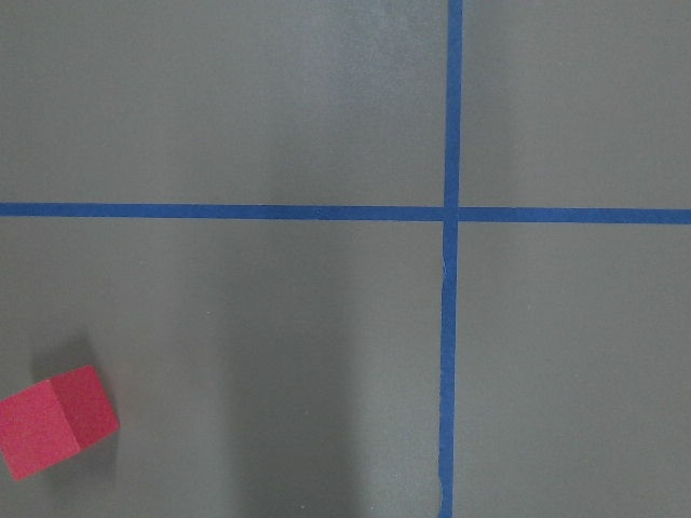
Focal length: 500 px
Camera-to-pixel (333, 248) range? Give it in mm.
About 352 millimeters.
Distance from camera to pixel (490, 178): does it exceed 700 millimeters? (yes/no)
no
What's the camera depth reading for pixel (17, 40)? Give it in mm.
Depth: 370 millimeters.
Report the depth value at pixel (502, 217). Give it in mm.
It's 344 millimeters away.
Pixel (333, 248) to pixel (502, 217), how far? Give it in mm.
I get 119 millimeters.
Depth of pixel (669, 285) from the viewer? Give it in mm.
Maybe 336 millimeters.
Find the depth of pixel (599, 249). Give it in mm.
Pixel (599, 249) sits about 339 millimeters away.
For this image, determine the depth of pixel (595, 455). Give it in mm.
The depth is 339 millimeters.
